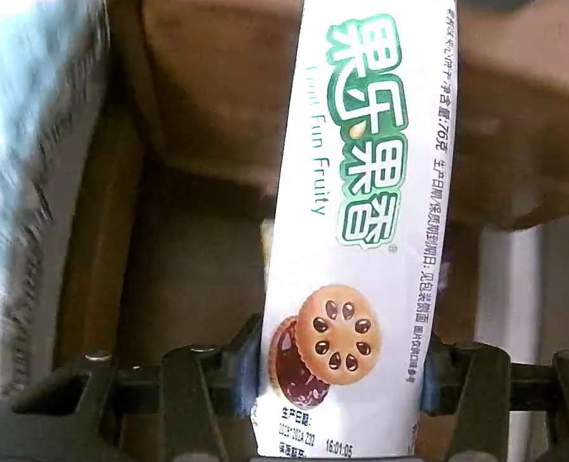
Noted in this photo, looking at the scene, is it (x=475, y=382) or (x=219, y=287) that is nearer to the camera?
(x=475, y=382)

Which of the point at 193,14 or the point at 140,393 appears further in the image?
the point at 193,14

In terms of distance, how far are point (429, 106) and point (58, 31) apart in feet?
0.689

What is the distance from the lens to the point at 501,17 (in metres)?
0.241

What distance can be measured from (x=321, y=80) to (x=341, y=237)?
41 mm

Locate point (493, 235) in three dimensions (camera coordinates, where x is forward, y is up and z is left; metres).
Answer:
(0.676, -0.009, -0.318)

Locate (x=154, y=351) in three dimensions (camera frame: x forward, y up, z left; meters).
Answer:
(0.647, -0.172, 0.188)

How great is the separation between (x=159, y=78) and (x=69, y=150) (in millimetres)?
86

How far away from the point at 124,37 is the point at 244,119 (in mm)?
135

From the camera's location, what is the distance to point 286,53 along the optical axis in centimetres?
26.5

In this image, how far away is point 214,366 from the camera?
0.337ft

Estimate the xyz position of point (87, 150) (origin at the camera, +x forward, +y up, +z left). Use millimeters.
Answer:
(352, 62, 158)

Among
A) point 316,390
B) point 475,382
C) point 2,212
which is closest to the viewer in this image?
point 475,382

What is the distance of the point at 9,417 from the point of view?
6.9cm

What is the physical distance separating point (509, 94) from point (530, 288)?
0.451m

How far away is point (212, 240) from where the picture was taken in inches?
26.39

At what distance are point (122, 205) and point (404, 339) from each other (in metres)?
0.393

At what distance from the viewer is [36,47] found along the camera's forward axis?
0.210 metres

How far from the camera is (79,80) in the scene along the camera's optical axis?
260mm

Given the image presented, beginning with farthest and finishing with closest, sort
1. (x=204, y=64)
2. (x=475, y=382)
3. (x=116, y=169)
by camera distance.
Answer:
(x=116, y=169), (x=204, y=64), (x=475, y=382)

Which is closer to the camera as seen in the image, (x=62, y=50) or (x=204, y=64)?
(x=62, y=50)

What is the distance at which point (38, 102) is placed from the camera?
22.0 centimetres

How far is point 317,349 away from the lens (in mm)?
114
